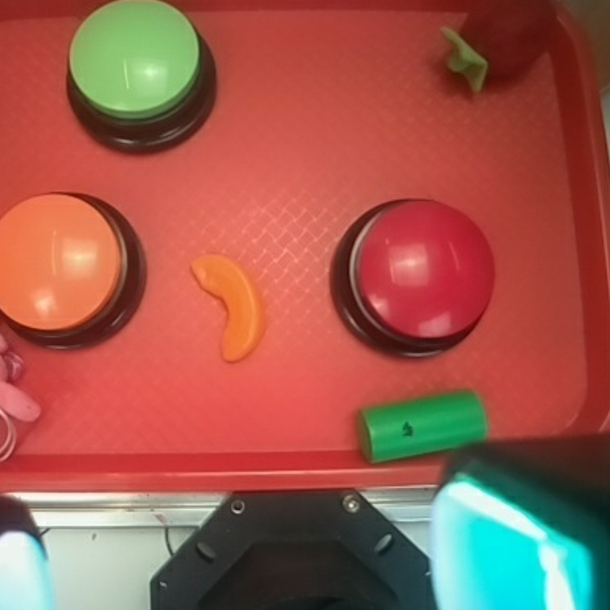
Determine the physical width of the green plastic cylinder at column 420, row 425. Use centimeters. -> 2.9cm or so.
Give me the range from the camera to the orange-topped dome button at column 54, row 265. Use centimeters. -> 26.3cm from the camera.
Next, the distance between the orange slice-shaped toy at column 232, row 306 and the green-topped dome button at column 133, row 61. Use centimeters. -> The distance is about 14.2cm.
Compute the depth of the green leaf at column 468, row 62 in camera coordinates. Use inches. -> The camera is 11.3in from the green leaf at column 468, row 62.
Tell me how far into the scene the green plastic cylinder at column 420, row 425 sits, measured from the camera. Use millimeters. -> That's 264mm.
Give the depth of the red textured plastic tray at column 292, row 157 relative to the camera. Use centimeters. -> Somewhere near 30.5cm.
